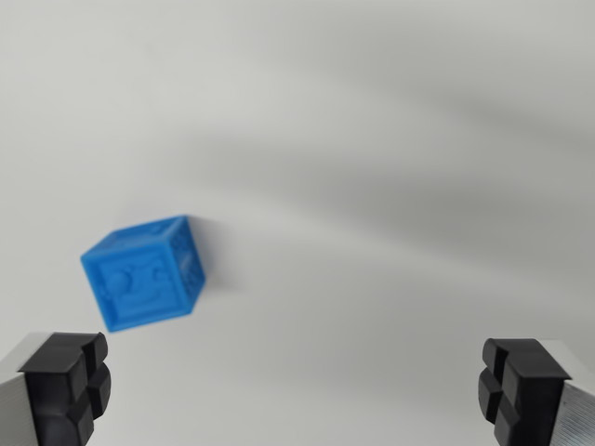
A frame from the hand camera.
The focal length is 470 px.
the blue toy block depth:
29 centimeters
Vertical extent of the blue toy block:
5 centimeters
